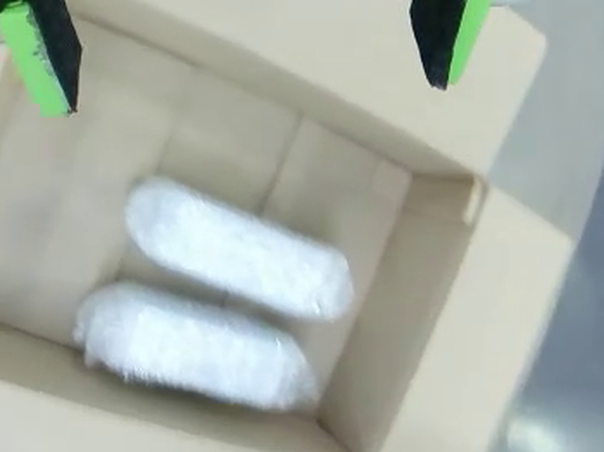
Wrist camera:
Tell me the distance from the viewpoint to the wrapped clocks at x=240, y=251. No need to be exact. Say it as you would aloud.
forty-four centimetres
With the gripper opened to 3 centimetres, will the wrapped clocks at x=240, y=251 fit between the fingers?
no
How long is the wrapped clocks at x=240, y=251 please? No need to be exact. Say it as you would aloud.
eighteen centimetres
